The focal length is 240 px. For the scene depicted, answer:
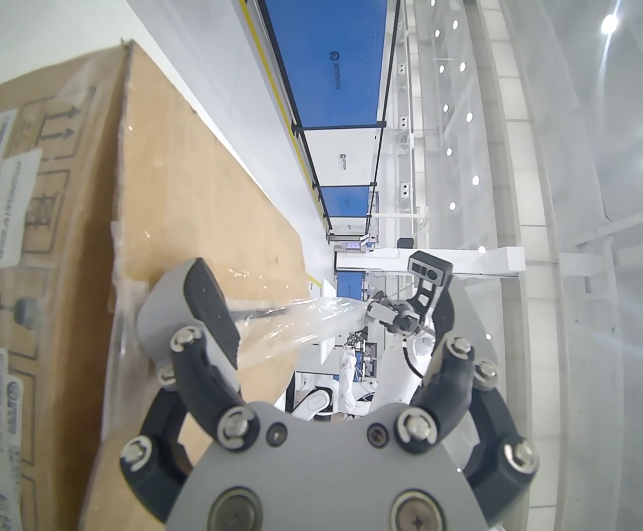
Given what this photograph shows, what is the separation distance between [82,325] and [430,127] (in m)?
7.432

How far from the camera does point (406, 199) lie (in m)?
6.085

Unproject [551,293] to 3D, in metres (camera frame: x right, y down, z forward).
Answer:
(3.950, 0.497, 4.055)

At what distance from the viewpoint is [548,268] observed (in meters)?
4.111

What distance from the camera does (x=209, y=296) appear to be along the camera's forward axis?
9.2 cm

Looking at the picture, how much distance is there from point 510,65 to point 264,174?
5730mm

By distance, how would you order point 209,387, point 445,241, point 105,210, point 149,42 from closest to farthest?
point 209,387, point 105,210, point 149,42, point 445,241

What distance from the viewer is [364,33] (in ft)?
6.087

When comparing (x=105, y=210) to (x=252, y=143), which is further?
(x=252, y=143)

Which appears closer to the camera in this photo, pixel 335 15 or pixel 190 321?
pixel 190 321

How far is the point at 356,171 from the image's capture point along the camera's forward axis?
12.040 ft

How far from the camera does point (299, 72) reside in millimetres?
2217

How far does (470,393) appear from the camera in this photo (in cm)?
7.0

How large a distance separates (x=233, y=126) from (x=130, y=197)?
186.7cm

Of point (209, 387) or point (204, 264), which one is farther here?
point (204, 264)

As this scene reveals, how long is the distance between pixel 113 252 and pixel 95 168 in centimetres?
3.2

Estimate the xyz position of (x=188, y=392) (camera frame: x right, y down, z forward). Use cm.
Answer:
(-3.9, 3.5, 6.5)

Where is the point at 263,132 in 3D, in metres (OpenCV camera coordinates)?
(-0.573, -1.188, 2.111)

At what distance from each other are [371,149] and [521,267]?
334.6cm

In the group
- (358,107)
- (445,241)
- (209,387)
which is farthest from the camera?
(445,241)

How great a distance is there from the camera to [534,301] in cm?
409.1

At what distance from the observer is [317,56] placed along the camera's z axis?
2.062 m

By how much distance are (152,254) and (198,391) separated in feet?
0.213
